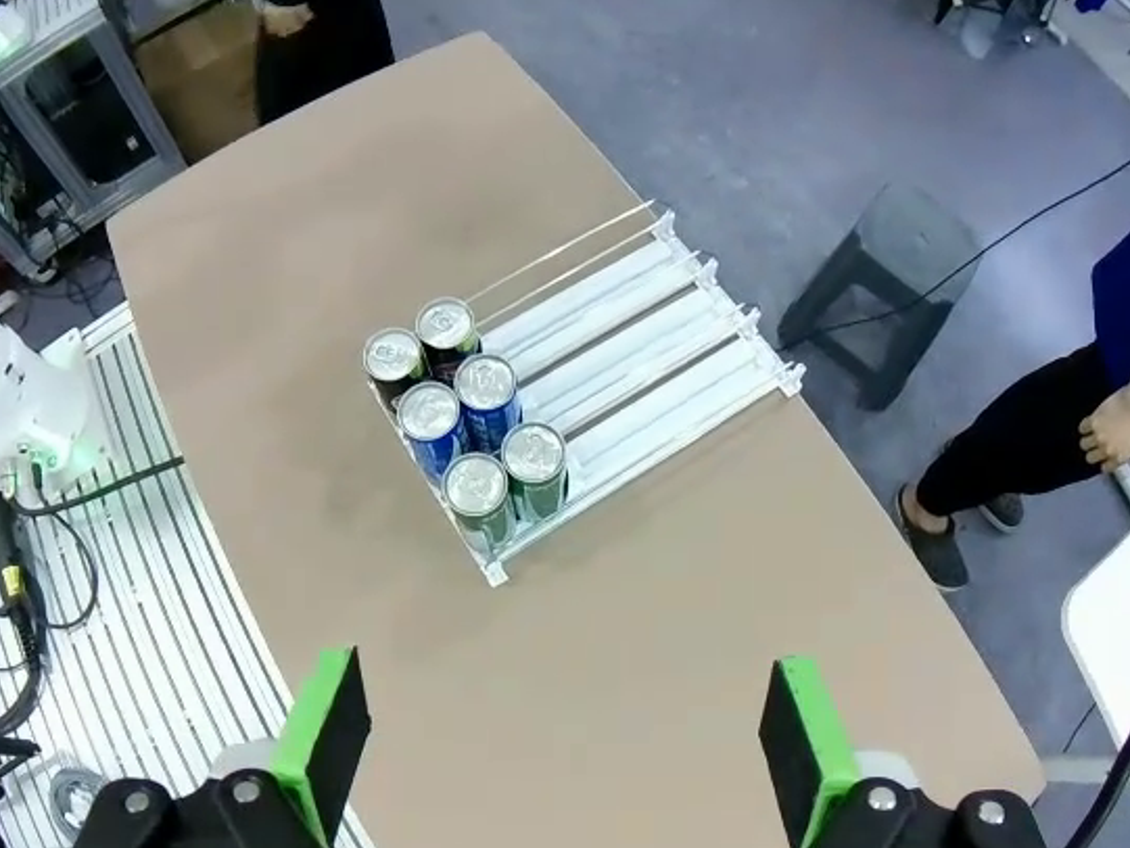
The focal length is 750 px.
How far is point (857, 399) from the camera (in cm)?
174.1
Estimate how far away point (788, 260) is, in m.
1.86
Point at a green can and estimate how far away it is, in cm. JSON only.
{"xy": [477, 493], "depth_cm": 58.7}
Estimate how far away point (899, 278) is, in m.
1.35
